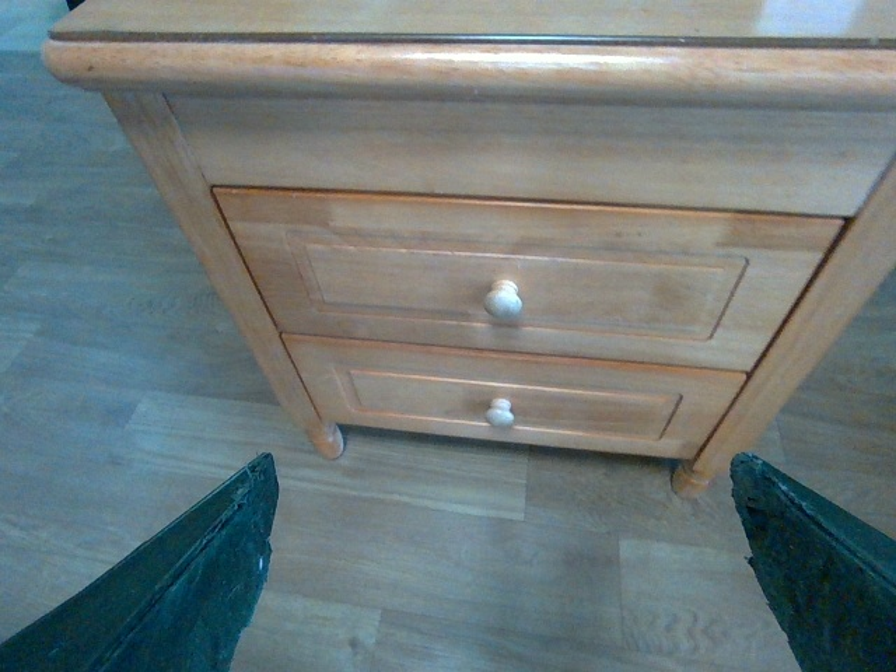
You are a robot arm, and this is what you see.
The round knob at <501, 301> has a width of 0.9 inches.
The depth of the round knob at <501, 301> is 14.2 inches.
